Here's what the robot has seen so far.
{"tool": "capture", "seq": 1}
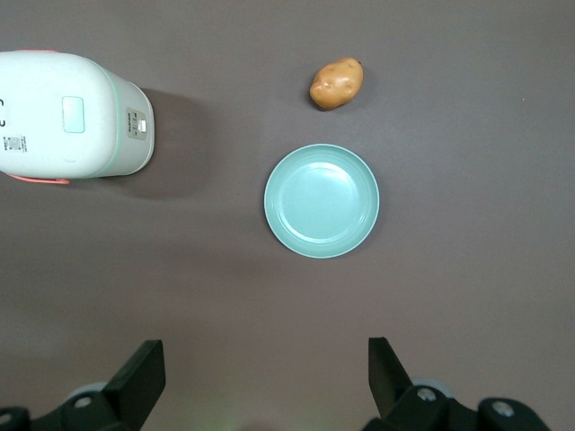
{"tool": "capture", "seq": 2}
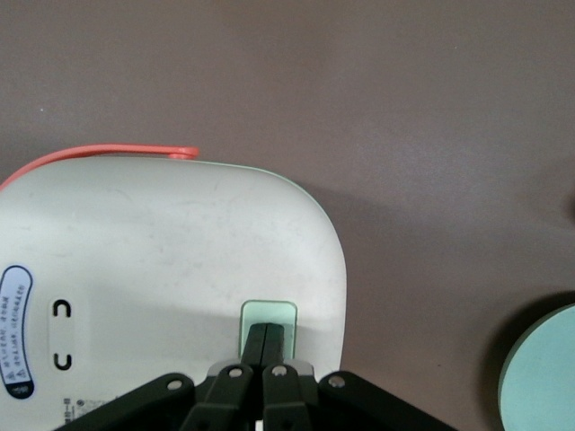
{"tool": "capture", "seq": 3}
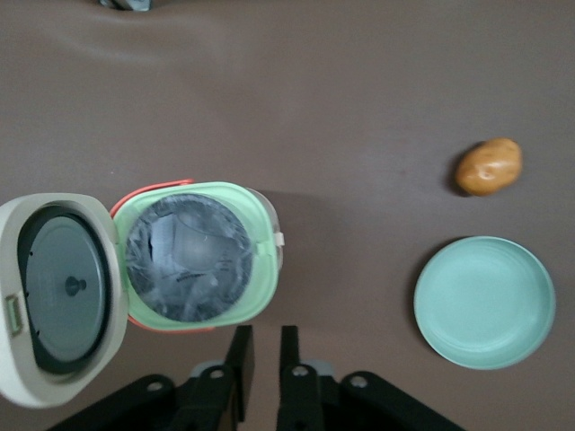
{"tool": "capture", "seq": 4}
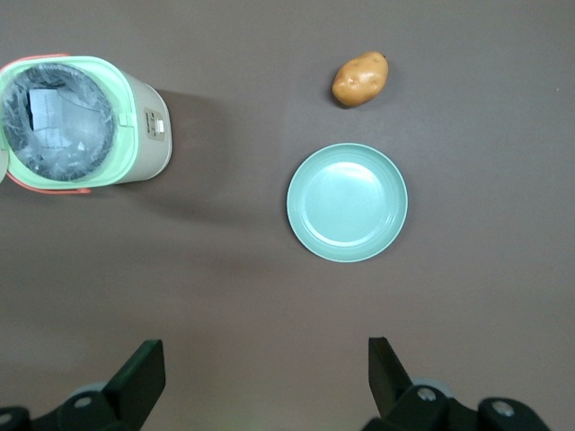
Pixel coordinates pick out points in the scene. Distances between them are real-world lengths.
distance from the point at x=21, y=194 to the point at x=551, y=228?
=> 36.7 in
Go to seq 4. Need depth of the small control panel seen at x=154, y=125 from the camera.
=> 19.7 in
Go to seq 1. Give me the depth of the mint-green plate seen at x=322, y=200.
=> 24.1 in
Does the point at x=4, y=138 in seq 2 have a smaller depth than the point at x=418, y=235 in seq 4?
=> Yep
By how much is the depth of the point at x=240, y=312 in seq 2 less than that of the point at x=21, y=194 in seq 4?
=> 18.1 in
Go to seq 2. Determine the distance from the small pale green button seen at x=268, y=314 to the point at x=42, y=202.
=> 4.5 in
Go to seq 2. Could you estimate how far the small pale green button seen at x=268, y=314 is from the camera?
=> 6.3 in
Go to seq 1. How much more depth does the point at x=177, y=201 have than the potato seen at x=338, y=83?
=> 3.3 in
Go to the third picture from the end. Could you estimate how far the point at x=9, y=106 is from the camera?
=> 12.7 in
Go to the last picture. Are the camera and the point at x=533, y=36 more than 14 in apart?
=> Yep
